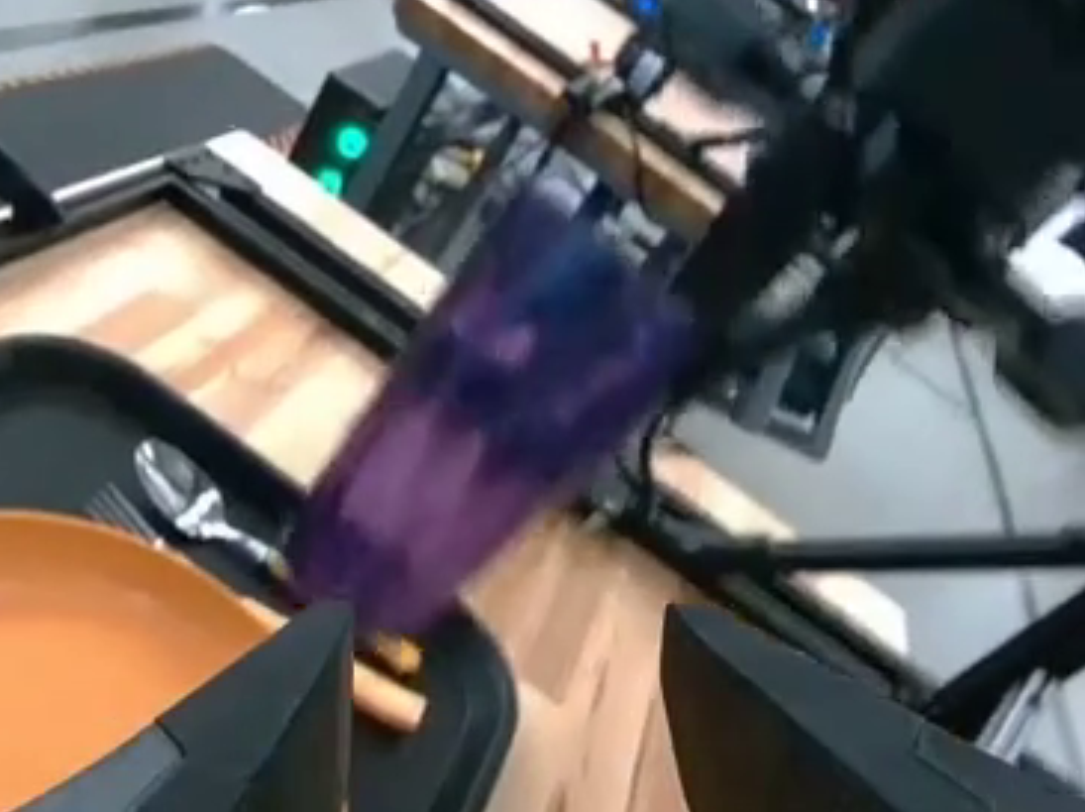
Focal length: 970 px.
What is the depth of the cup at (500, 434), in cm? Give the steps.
True span: about 7.3 cm
Opposite edges: (397, 364), (576, 487)
Span in pixels = sqrt((576 - 397)^2 + (487 - 364)^2) = 217 px
Depth = focal length * true span / span in pixels = 970 * 7.3 / 217 = 32.6 cm
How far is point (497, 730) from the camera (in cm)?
51.4
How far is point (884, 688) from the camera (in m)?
0.759
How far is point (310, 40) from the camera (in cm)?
373.8
